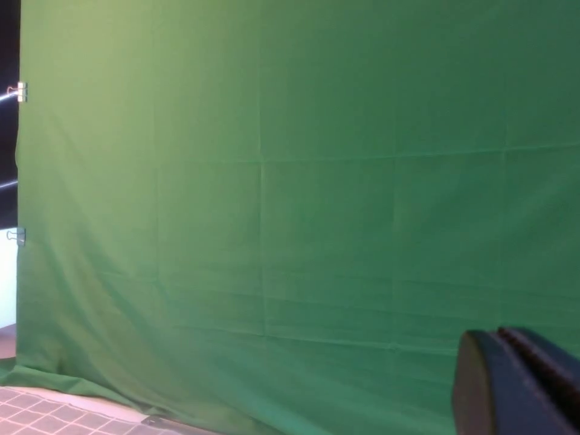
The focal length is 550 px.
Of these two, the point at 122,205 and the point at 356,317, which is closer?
the point at 356,317

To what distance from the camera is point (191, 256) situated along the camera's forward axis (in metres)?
0.858

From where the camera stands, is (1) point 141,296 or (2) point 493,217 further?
(1) point 141,296

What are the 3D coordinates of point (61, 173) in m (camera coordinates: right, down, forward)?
(-0.397, -0.076, 0.965)

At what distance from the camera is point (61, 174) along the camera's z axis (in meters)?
0.965

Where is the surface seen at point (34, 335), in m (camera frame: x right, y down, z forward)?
(-0.468, 0.216, 1.009)

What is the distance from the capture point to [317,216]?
76.7 centimetres

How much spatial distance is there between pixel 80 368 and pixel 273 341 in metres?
0.390

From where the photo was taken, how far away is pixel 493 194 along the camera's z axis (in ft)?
2.194

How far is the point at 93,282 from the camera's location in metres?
0.949

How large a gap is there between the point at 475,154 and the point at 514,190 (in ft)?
0.208

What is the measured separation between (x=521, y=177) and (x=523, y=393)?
621mm

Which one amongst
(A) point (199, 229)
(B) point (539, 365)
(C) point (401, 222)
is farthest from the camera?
(A) point (199, 229)

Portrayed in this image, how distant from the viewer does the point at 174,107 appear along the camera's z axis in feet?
2.812

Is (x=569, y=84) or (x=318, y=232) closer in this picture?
(x=569, y=84)

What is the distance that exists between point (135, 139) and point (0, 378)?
20.50 inches

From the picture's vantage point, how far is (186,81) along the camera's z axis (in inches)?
33.24

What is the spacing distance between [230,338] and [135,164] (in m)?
0.321

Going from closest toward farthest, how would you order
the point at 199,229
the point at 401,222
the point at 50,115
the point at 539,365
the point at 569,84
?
the point at 539,365
the point at 569,84
the point at 401,222
the point at 199,229
the point at 50,115

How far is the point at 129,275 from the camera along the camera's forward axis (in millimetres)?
912

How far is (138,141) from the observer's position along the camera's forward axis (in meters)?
0.891

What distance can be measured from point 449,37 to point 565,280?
1.065 feet

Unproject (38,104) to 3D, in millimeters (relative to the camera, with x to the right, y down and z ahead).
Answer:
(-442, -199, 978)
